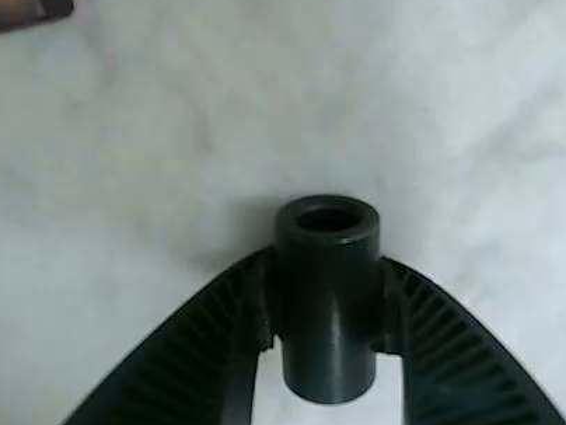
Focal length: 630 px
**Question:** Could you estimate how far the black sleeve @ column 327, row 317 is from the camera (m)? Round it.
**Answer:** Around 0.12 meters.

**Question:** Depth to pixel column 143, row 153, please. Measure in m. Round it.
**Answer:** Around 0.13 meters.

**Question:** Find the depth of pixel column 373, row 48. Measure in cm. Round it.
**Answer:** Around 12 centimeters.

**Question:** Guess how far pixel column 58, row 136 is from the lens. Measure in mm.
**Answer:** Around 129 millimeters.

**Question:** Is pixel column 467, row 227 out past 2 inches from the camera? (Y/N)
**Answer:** Y.

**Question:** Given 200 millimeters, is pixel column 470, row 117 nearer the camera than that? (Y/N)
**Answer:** Y.

